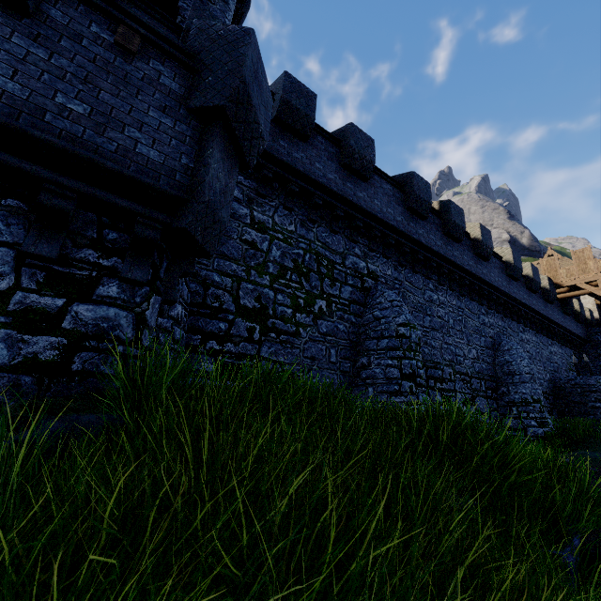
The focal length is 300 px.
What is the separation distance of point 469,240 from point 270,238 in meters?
12.6

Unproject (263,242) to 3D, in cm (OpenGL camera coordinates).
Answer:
(-111, 174, -903)

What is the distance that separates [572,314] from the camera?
2439 cm

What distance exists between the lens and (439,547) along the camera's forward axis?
2.08 meters

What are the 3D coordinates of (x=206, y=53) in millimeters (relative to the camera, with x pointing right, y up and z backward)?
(-1590, 4169, -5062)

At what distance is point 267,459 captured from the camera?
1801 mm

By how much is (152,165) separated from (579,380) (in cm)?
2638

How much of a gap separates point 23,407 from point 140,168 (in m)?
3.09

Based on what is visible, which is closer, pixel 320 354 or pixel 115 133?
pixel 115 133

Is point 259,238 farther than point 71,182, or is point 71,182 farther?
point 259,238

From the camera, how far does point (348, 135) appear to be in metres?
11.3

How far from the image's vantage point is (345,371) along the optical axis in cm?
979

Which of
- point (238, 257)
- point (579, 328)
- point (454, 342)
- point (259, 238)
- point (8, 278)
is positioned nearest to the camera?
point (8, 278)

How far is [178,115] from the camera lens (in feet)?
15.1

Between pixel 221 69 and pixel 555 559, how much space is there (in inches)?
316

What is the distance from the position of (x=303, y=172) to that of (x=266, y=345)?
19.0ft

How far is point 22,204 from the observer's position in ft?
11.9

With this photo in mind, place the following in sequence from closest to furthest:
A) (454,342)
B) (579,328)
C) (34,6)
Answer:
(34,6) < (454,342) < (579,328)

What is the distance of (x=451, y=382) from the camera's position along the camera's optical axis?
1328 cm

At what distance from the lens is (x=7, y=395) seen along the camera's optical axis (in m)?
3.20

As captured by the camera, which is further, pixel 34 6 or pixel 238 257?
pixel 238 257

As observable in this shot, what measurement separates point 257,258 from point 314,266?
2109 mm

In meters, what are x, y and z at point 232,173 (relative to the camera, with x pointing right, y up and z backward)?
(-1.20, 2.24, -5.29)
